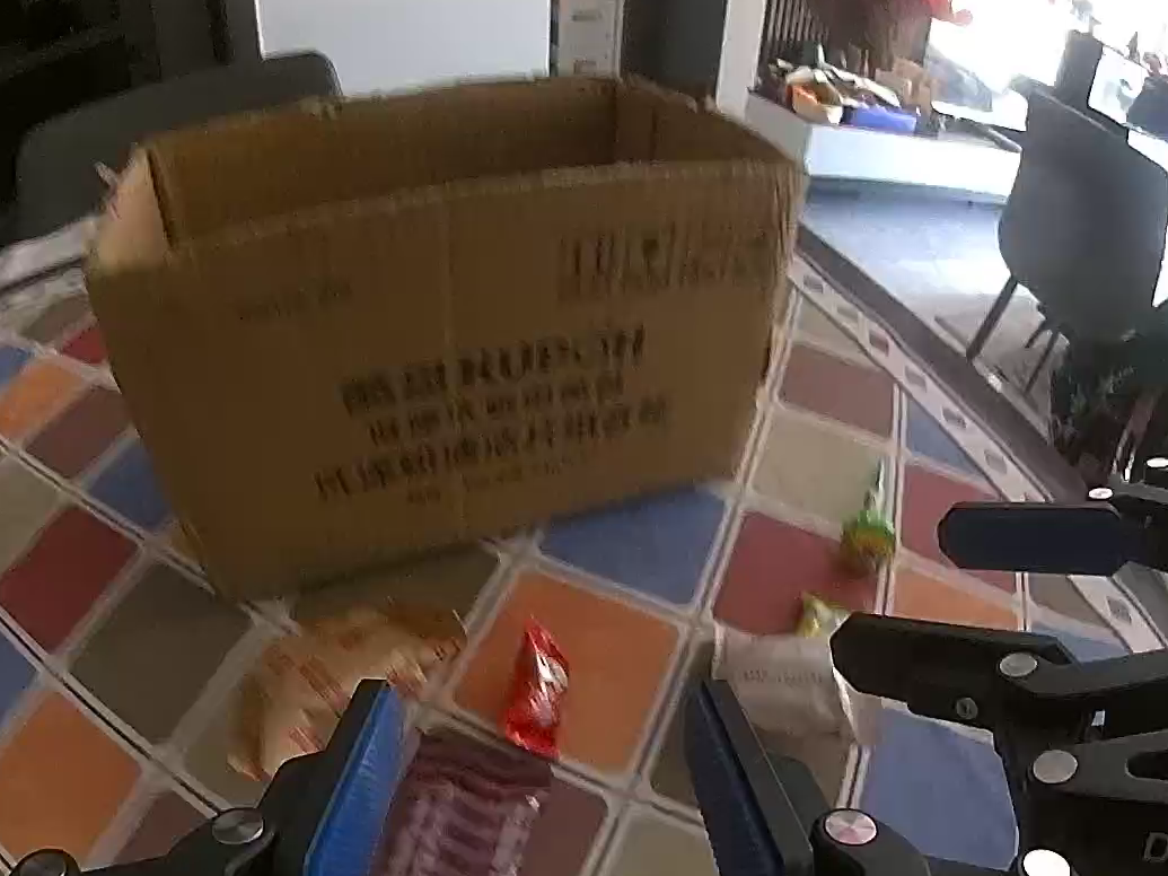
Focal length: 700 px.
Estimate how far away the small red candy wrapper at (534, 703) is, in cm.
23.7
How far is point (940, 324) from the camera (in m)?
1.771
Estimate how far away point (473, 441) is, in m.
0.234
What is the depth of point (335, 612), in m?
0.258
